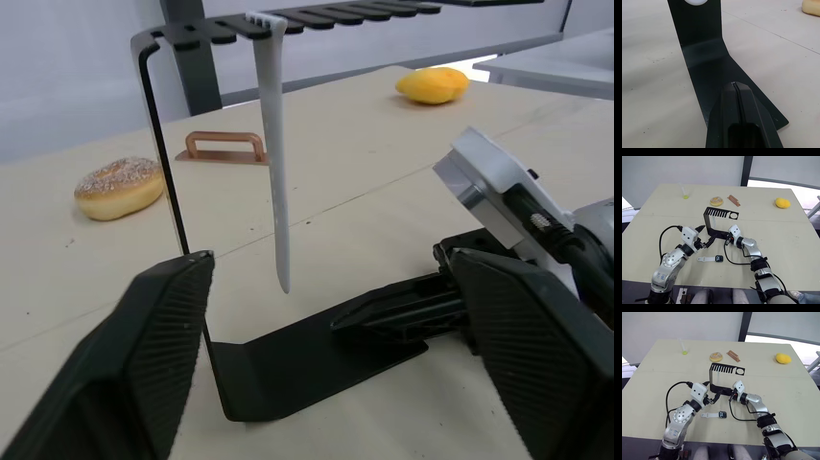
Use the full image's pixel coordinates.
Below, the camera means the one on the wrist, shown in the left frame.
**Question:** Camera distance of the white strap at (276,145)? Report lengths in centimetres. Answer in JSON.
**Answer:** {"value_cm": 12.8}

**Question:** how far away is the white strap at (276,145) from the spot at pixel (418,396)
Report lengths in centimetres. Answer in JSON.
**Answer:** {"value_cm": 14.9}

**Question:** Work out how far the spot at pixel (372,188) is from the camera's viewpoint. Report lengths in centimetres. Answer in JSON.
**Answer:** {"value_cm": 38.5}

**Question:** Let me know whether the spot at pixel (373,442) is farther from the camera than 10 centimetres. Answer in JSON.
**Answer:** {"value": true}

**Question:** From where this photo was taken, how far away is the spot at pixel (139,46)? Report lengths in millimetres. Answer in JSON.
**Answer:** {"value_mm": 95}

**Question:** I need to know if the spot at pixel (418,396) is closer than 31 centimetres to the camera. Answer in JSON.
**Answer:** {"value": true}

